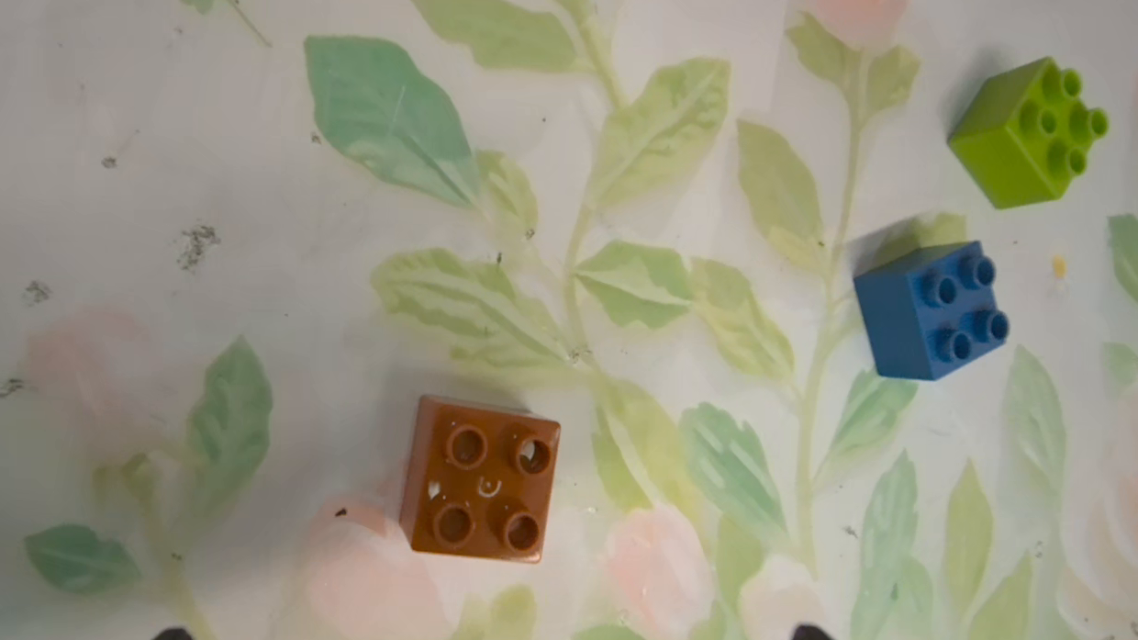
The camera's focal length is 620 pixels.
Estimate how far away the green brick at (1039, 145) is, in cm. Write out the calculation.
Real size ~ 4.1 cm
Endpoints: (991, 79), (1068, 184)
Apparent size = sqrt((1068 - 991)**2 + (184 - 79)**2) = 130 px
Distance from the camera = focal length * real size / apparent size = 620 * 4.1 / 130 = 19.6 cm
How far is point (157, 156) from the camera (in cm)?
14.2
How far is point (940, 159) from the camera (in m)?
0.211
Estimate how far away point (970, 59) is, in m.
0.216
